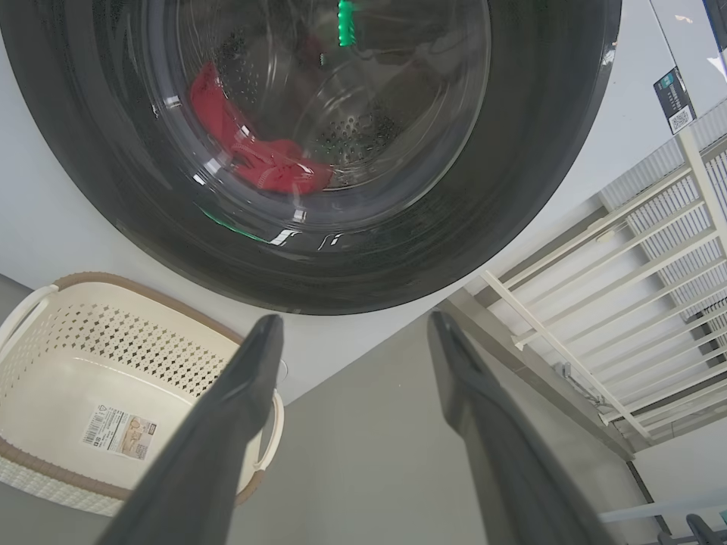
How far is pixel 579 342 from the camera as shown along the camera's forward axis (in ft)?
6.631

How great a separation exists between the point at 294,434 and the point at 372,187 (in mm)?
487

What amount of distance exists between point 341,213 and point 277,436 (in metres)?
0.288

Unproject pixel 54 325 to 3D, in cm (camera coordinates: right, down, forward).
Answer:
(-38.3, 6.6, 43.6)

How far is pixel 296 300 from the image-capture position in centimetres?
44.3

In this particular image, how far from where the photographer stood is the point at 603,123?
38.3cm

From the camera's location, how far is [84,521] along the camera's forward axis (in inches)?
15.12

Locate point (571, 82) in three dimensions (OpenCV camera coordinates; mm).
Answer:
(173, -159, 312)

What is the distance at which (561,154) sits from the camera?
1.134 ft

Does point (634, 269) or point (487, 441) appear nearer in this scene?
point (487, 441)

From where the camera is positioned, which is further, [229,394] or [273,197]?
[273,197]

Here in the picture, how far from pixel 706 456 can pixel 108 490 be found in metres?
3.506

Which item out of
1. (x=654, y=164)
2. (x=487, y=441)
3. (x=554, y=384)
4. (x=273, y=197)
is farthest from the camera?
(x=554, y=384)

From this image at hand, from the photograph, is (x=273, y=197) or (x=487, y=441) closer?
(x=487, y=441)

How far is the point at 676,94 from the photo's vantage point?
368mm

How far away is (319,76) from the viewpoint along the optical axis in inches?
16.25

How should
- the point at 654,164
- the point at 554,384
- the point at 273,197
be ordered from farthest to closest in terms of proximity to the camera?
the point at 554,384 > the point at 654,164 > the point at 273,197

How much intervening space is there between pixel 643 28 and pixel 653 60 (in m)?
0.033

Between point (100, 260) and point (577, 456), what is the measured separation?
2.330m

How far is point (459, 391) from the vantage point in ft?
0.255

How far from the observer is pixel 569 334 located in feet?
6.449

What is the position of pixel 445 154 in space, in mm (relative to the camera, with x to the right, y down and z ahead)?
(85, -122, 388)

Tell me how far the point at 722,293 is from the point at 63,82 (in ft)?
8.345
